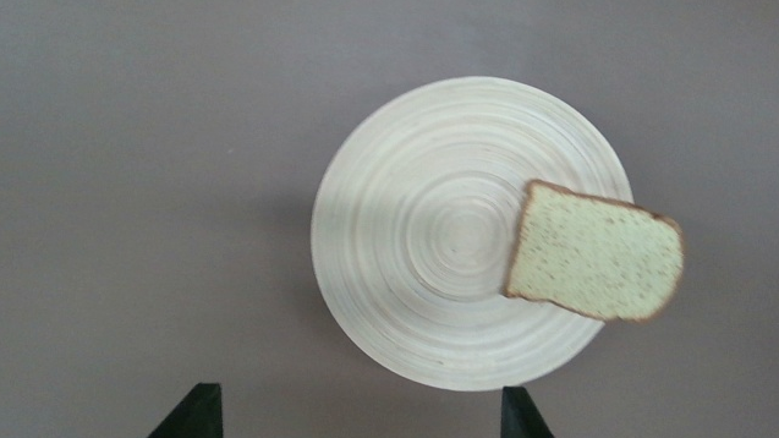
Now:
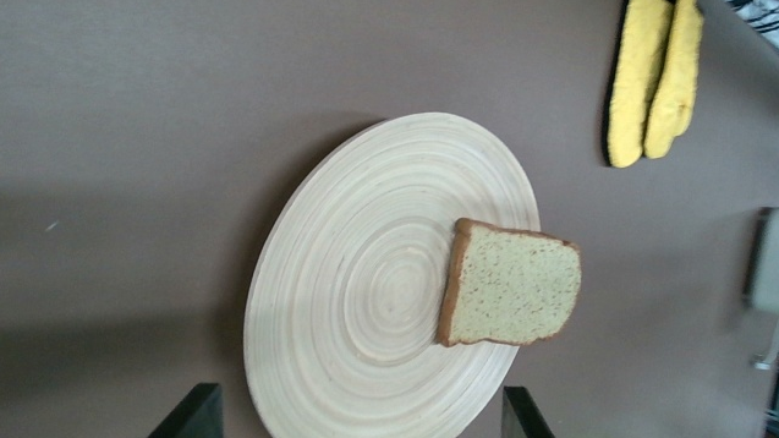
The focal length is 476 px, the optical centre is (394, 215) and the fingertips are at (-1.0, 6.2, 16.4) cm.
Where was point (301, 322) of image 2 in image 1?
[364, 238]
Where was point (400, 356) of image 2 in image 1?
[463, 295]
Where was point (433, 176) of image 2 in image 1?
[495, 136]
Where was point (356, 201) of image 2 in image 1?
[412, 150]
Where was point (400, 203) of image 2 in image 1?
[461, 158]
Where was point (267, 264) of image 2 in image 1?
[325, 185]
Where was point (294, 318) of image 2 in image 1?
[356, 233]
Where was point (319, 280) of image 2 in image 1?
[381, 209]
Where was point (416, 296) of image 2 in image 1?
[482, 245]
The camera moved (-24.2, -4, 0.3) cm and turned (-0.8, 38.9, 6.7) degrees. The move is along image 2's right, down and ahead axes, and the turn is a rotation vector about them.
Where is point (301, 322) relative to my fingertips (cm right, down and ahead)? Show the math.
Same point in image 1: (364, 238)
Lens distortion: small
With the camera's turn undone = (364, 238) rotated by (0.8, -38.9, -6.7) degrees = (-37, 267)
Disparity in x = -37 - 301 = -338 px
Pixels from centre = -37 - 394 = -431 px
Depth = (focal length · move right - pixels from centre · move ahead) / disparity = (476 · (-24.2) - (-431) · 0.3) / (-338) = (-11519.2 - (-129.3)) / (-338) = -11389.9 / (-338) = 33.7 cm
Right of the camera = (x - centre x) · depth / focal length = (301 - 394) · 33.7 / 476 = -6.6 cm
Down from the camera = (y - centre y) · depth / focal length = (322 - 215) · 33.7 / 476 = 7.6 cm
Offset = (right, down, depth) - fingertips = (-6.6, 7.6, 33.7) - (-1.0, 6.2, 16.4) = (-5.6, 1.4, 17.3) cm
Between the fingers? no
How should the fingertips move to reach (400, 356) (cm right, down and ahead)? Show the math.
Same point in image 1: (463, 295)
Lens distortion: small
With the camera's turn undone = (463, 295) rotated by (0.8, -38.9, -6.7) degrees = (124, 310)
Disparity in x = 124 - 400 = -276 px
Pixels from centre = 124 - 394 = -270 px
Depth = (focal length · move right - pixels from centre · move ahead) / disparity = (476 · (-24.2) - (-270) · 0.3) / (-276) = (-11519.2 - (-81)) / (-276) = -11438.2 / (-276) = 41.4 cm
Right of the camera = (x - centre x) · depth / focal length = (400 - 394) · 41.4 / 476 = 0.5 cm
Down from the camera = (y - centre y) · depth / focal length = (356 - 215) · 41.4 / 476 = 12.3 cm
Offset = (right, down, depth) - fingertips = (0.5, 12.3, 41.4) - (-1.0, 6.2, 16.4) = (1.5, 6.1, 25.0) cm
Between the fingers? no
